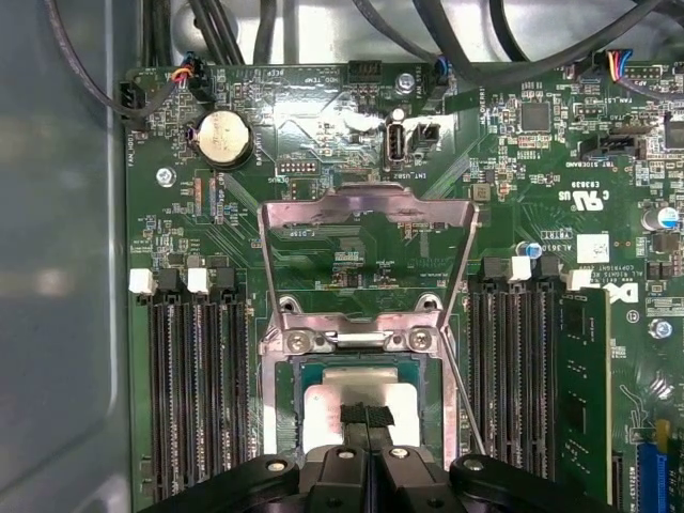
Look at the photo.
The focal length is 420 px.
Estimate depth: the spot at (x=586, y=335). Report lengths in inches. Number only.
5.8
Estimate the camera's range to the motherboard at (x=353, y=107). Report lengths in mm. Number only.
169
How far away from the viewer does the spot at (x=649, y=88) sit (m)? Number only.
0.171
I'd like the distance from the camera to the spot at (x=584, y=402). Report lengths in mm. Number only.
148
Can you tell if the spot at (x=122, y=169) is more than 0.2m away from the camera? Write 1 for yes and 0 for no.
0
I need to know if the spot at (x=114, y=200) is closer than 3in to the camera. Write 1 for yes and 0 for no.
0
